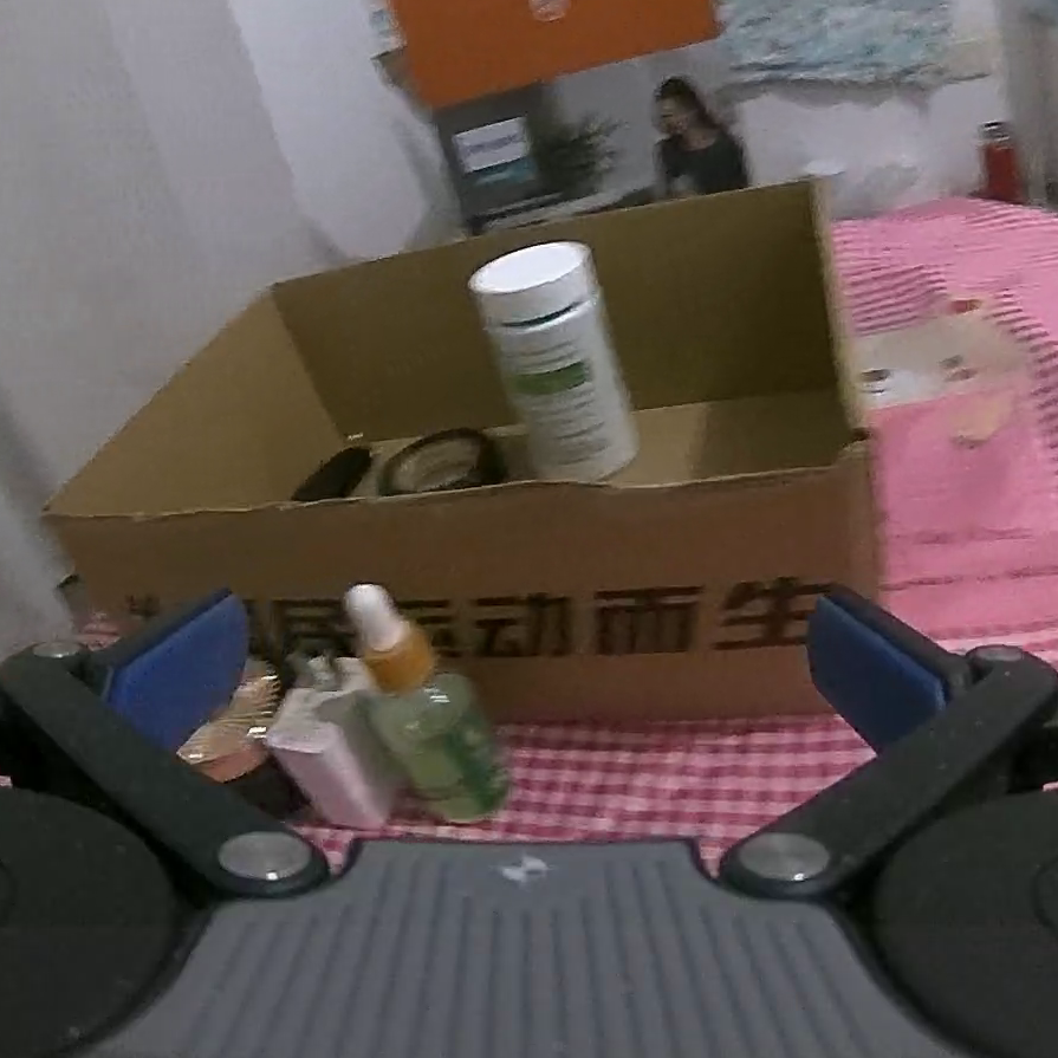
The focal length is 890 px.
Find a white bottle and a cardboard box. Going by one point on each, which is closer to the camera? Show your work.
White bottle: at (542, 305), depth ≈ 37.8 cm
Cardboard box: at (653, 594), depth ≈ 24.4 cm
Compare the depths: 24.4 < 37.8
Answer: cardboard box
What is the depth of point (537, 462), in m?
0.427
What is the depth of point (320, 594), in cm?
28.1
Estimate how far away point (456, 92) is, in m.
1.191
